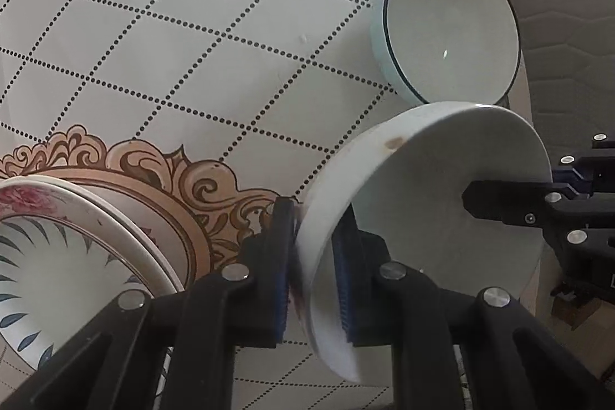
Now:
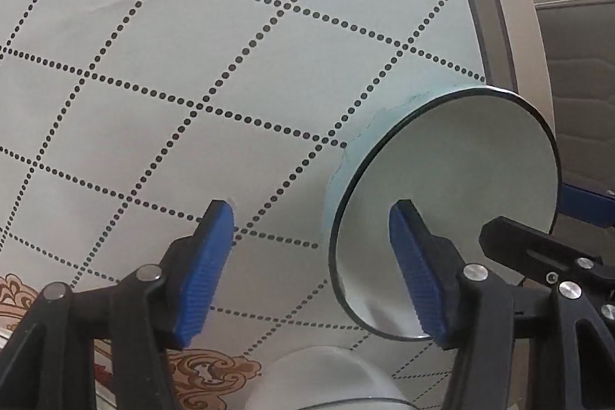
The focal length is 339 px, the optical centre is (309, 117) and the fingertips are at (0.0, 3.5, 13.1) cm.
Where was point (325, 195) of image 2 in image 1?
[371, 40]
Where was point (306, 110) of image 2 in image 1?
out of view
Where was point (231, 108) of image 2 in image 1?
out of view
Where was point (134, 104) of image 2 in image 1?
out of view
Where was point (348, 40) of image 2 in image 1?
out of view
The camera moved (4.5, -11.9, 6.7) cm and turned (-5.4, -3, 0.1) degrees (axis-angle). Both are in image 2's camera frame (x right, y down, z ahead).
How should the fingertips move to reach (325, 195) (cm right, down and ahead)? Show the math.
Same point in image 1: (371, 40)
Lens distortion: small
Without the rotation = (371, 40) rotated by (5.4, 3, -0.1) degrees = (391, 4)
Shift in y = 4 - 195 = -191 px
Pixels from centre = 4 - 117 = -113 px
Depth = (focal length * move down - pixels from centre * move ahead) / shift = (339 * (-11.9) - (-113) * 6.7) / (-191) = (-4034.1 - (-757.1)) / (-191) = -3277 / (-191) = 17.2 cm
Right of the camera = (x - centre x) * depth / focal length = (325 - 309) * 17.2 / 339 = 0.8 cm
Down from the camera = (y - centre y) * depth / focal length = (195 - 117) * 17.2 / 339 = 4.0 cm
Offset = (right, down, depth) - fingertips = (0.8, 4.0, 17.2) - (0.0, 3.5, 13.1) = (0.8, 0.5, 4.1) cm
Would closing now pinch that exact spot? no
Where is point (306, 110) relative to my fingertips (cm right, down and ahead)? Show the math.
Same point in image 1: out of view, so can't triangulate
Depth by eye ≈ 16.1 cm
Right of the camera = (x - centre x) * depth / focal length = (306 - 309) * 16.1 / 339 = -0.1 cm
Down from the camera = (y - centre y) * depth / focal length = (110 - 117) * 16.1 / 339 = -0.3 cm
Offset = (right, down, depth) - fingertips = (-0.1, -0.3, 16.1) - (0.0, 3.5, 13.1) = (-0.1, -3.8, 3.0) cm
Would closing now pinch that exact spot? no
